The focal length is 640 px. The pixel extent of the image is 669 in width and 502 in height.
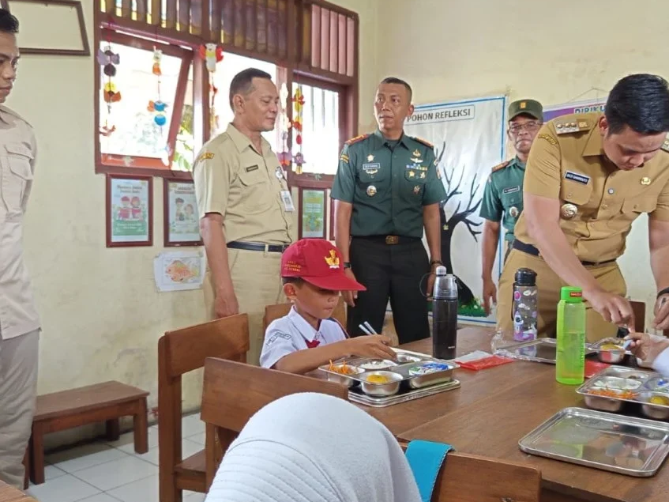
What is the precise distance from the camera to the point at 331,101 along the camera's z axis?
4106 millimetres

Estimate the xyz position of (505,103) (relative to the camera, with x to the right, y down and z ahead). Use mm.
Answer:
(983, -842, 3613)

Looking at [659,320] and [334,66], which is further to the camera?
[334,66]

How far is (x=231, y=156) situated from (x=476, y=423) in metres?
1.80

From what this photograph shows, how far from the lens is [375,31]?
4261mm

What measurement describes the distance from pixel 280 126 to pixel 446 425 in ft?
9.37

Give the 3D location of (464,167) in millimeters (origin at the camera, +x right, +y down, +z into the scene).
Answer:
(791, -503, 3840)

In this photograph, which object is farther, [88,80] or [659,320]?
[88,80]

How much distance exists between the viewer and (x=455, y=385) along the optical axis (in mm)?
1365

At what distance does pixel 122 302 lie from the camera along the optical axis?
3025 millimetres

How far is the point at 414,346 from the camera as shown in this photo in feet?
5.83

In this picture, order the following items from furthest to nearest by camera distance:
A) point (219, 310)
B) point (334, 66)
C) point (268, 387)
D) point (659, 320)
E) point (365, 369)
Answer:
point (334, 66)
point (219, 310)
point (659, 320)
point (365, 369)
point (268, 387)

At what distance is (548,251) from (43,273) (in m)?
2.05

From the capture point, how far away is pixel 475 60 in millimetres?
3755

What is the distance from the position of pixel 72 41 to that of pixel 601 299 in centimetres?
236

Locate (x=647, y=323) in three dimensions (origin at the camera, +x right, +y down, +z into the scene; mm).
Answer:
(1566, 364, 3106)

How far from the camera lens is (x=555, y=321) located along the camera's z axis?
2.02 metres

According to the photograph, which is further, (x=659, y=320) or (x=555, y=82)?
(x=555, y=82)

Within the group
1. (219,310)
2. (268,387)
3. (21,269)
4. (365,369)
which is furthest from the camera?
(219,310)

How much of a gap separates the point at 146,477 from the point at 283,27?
2.44 meters

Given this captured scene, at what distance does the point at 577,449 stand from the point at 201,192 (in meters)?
1.96

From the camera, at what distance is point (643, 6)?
3.08 m

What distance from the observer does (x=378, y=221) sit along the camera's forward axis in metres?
2.90
